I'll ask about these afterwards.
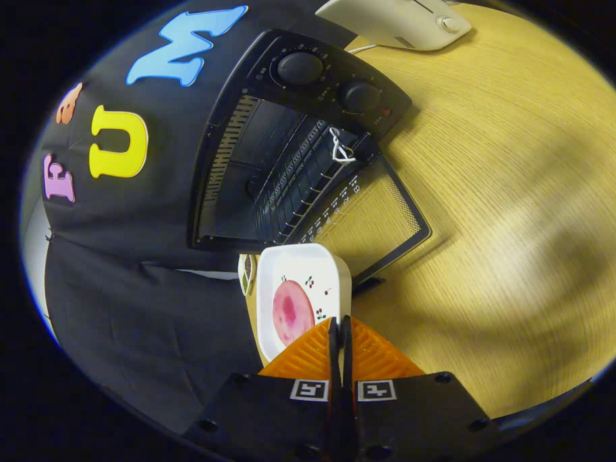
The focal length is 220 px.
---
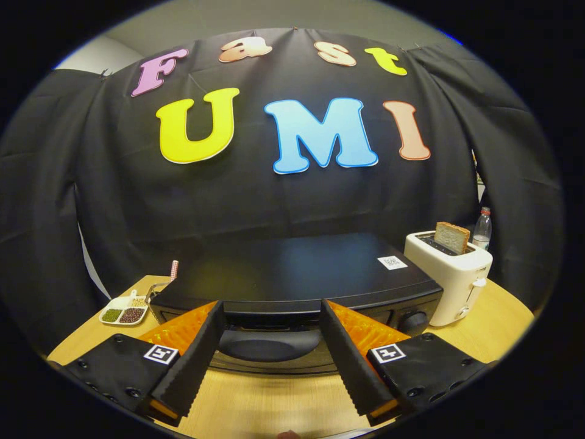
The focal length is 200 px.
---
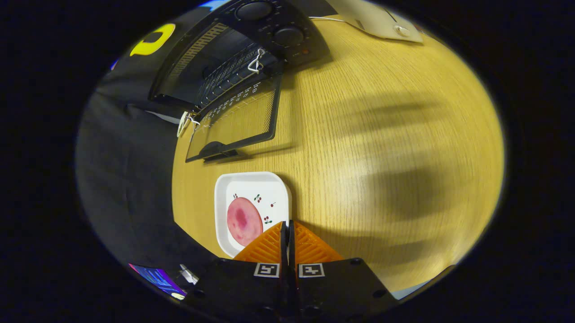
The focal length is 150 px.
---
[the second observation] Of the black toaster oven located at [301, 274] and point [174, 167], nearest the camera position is the black toaster oven located at [301, 274].
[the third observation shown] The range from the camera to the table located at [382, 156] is 12.2 centimeters.
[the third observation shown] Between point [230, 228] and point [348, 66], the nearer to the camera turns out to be point [348, 66].
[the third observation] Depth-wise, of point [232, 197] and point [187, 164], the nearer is point [232, 197].
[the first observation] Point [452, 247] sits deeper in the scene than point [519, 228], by 5.1 centimeters.
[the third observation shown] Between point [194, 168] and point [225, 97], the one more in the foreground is point [225, 97].
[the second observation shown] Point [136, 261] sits 60.2 centimeters from the camera.
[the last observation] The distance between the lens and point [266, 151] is 19.8 centimeters.
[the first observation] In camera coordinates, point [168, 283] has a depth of 83.7 centimeters.
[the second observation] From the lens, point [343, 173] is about 63.1 centimeters away.
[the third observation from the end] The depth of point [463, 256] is 14.9 centimeters.
